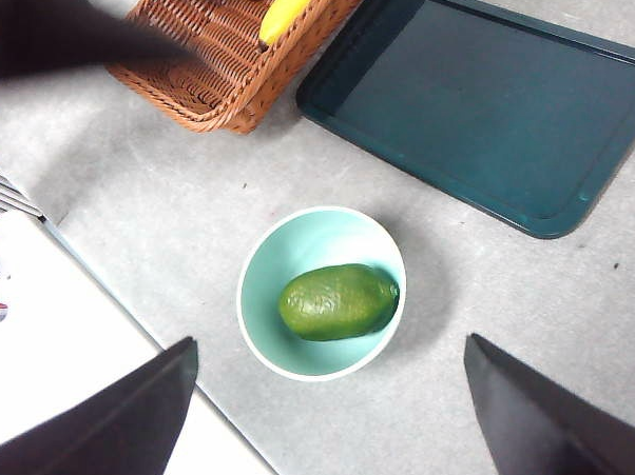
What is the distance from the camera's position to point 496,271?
0.333 metres

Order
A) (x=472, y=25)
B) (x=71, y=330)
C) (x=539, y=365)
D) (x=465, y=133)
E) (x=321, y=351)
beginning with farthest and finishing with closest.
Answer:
(x=71, y=330)
(x=472, y=25)
(x=465, y=133)
(x=321, y=351)
(x=539, y=365)

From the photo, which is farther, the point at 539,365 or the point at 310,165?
the point at 310,165

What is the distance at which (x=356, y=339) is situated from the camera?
0.338 meters

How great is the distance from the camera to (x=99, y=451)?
0.081 meters

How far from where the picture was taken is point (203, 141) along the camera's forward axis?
1.554 ft

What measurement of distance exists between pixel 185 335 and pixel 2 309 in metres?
0.223

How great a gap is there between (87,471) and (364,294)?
24.5 cm

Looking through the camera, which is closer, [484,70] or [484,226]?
[484,226]

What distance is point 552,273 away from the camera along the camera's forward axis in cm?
32.0

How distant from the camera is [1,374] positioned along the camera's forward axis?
462 mm

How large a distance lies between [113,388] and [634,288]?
0.317 metres

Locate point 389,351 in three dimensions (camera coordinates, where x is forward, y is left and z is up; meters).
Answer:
(0.342, -0.052, -0.082)

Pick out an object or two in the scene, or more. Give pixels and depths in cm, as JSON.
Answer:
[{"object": "banana", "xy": [289, 6], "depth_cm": 42.0}, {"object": "olive-green avocado", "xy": [335, 299], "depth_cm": 31.4}, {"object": "teal bowl", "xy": [257, 324], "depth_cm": 33.2}, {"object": "wicker basket", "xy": [229, 59], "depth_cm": 49.0}, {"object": "dark flat tray", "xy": [492, 102], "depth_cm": 37.5}]

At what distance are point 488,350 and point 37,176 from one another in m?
0.566

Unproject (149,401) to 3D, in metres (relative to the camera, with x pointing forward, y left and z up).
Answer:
(0.096, 0.033, -0.033)

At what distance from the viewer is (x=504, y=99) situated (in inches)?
14.66

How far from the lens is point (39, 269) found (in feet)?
1.609
